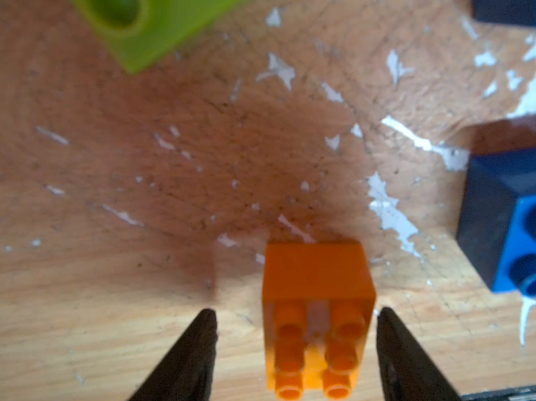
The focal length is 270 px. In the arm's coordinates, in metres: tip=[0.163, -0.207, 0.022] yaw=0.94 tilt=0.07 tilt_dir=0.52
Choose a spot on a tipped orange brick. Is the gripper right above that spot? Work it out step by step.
Tipped orange brick: pixel (317, 274)
Where the gripper would land: (294, 298)
Gap right in the picture ≈ 0.006 m
Gap up in the picture ≈ 0.026 m
Picture right, in the arm's axes = (cos(yaw), sin(yaw)) = (cos(0.94), sin(0.94)) = (0.590, 0.808)
Picture up, in the arm's axes = (-sin(yaw), cos(yaw)) = (-0.808, 0.590)
Move = gap right × picture right + gap up × picture up = 0.006 × (0.590, 0.808) + 0.026 × (-0.808, 0.590) = (-0.017, 0.020) m
Target = tip + move = (0.163, -0.207) + (-0.017, 0.020) = (0.146, -0.187) m
Distance to move = √((-0.017)² + 0.020²) = 0.026 m
Lined up (within 0.02 m)? 0.026 ≥ 0.02, so no
